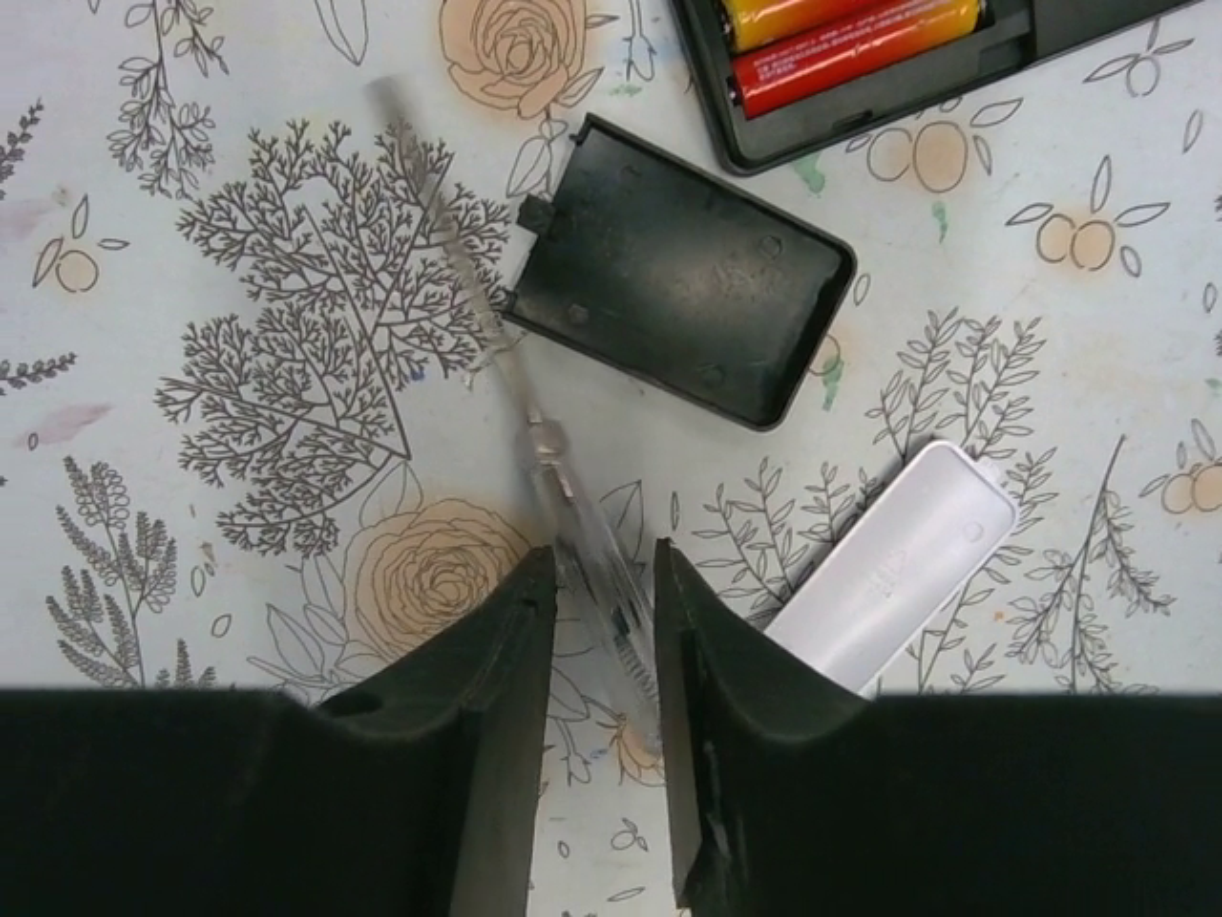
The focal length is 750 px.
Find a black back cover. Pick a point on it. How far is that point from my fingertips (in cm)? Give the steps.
Where the fingertips would meet: at (604, 563), depth ≈ 14.9 cm
Black back cover: at (678, 268), depth ≈ 14.0 cm
Forward = object depth − fingertip depth = 14.0 − 14.9 = -0.9 cm
Right of the fingertips ≈ 1.4 cm
Down from the fingertips ≈ -5.6 cm
Total distance = √(forward² + right² + down²) = √((-0.9)² + 1.4² + (-5.6)²) = 5.8 cm
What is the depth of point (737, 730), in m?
0.06
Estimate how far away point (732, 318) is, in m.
0.14
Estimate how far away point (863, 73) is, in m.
0.13
